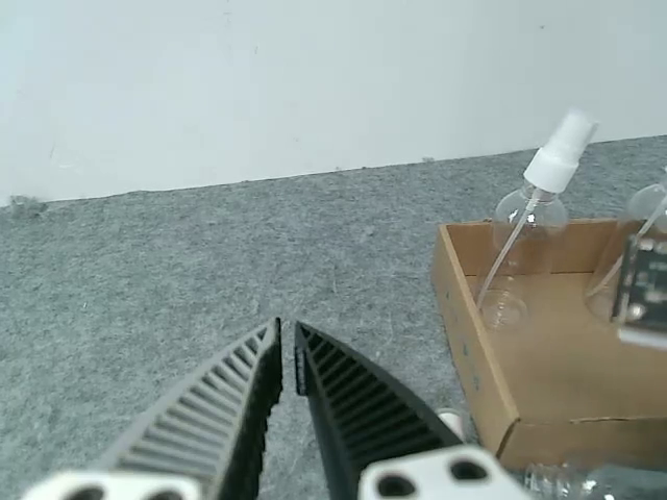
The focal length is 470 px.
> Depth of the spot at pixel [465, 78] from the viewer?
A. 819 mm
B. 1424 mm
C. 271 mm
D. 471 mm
D. 471 mm
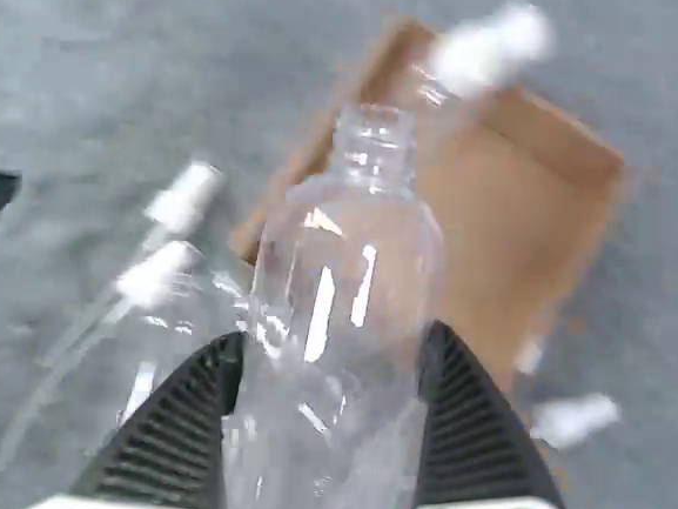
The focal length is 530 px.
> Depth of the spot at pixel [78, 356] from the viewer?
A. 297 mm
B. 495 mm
A. 297 mm
